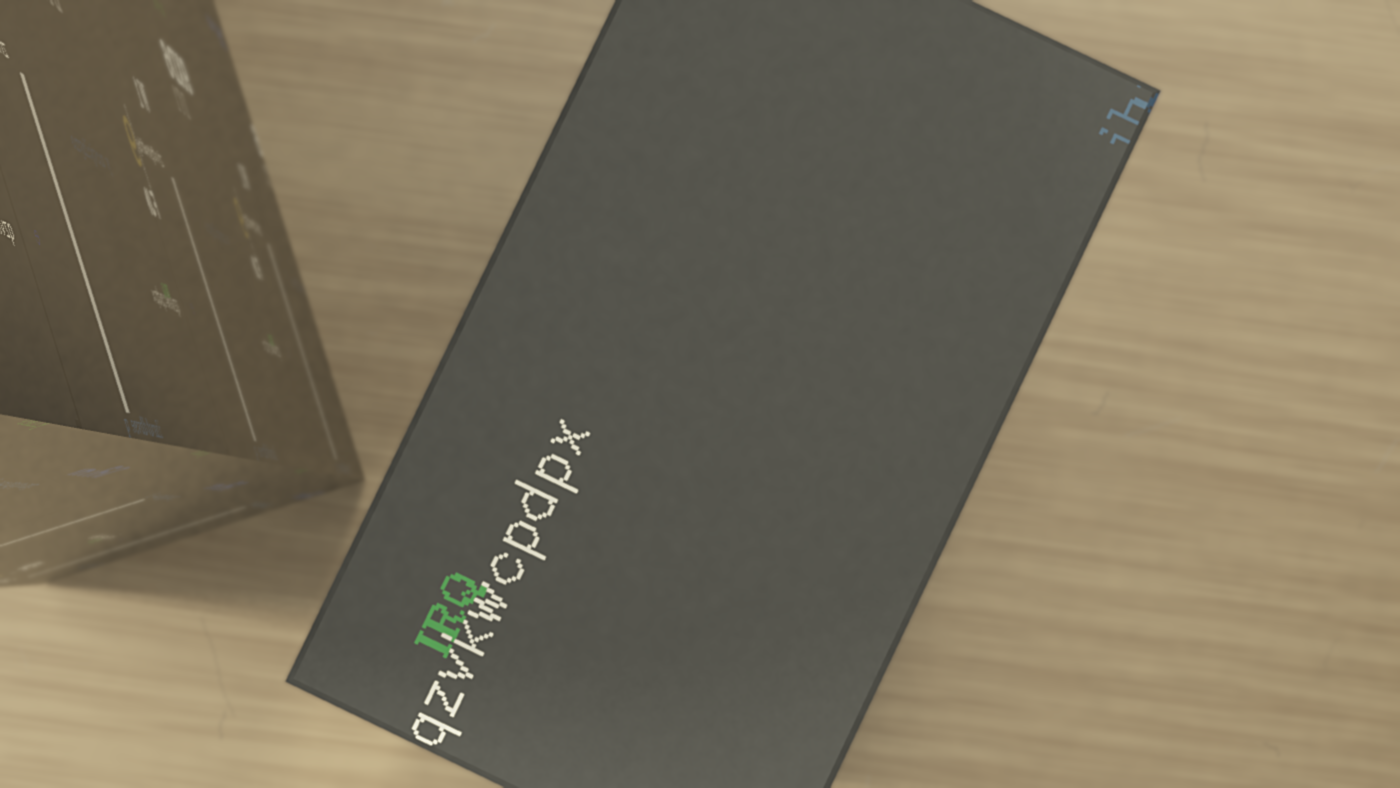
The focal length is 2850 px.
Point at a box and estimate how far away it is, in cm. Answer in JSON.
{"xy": [723, 391], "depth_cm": 29.7}
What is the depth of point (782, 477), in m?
0.296
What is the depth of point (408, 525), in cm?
29.6
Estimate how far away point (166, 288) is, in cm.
33.1
